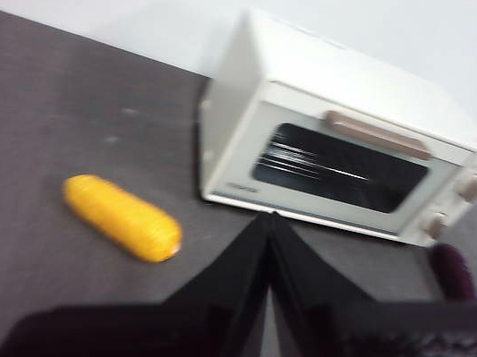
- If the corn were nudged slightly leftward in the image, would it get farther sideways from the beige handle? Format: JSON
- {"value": "yes"}
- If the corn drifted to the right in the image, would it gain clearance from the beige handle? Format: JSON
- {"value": "no"}
